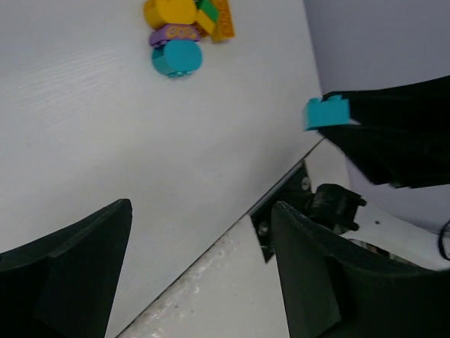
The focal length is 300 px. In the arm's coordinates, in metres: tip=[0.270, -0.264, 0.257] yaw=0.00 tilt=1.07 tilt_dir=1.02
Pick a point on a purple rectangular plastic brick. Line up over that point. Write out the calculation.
Purple rectangular plastic brick: at (180, 32)
Spot straight below the gripper: (54, 181)
Error right in the image ≈ 0.140 m
Error up in the image ≈ 0.186 m
Image right, in the arm's axes = (cos(yaw), sin(yaw)) = (cos(0.00), sin(0.00)) = (1.000, 0.000)
Image up, in the arm's axes = (-sin(yaw), cos(yaw)) = (0.000, 1.000)
Move = error right · image right + error up · image up = 0.140 · (1.000, 0.000) + 0.186 · (0.000, 1.000) = (0.140, 0.186) m
New position = tip + move = (0.270, -0.264) + (0.140, 0.186) = (0.410, -0.078) m
Length of the move = √(0.140² + 0.186²) = 0.233 m
Lined up before moving (within 0.02 m)? 0.233 ≥ 0.02, so no
